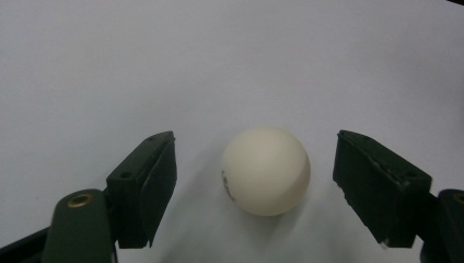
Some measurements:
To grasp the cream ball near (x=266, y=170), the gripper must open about 3.8 centimeters.
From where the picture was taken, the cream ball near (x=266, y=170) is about 9.4 centimeters away.
